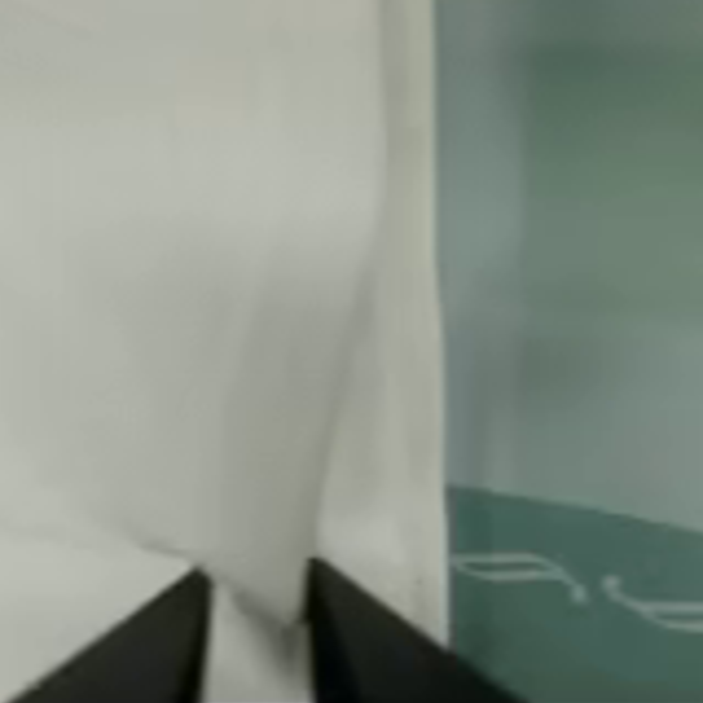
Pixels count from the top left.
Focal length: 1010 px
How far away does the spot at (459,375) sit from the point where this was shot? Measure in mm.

183 mm.

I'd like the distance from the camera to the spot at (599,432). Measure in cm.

18.5 cm.

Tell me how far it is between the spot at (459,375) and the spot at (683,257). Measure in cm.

4.3 cm.

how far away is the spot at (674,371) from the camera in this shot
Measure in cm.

17.2 cm.

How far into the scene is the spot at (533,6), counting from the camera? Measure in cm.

14.6 cm.

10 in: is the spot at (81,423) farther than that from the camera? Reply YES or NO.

NO.

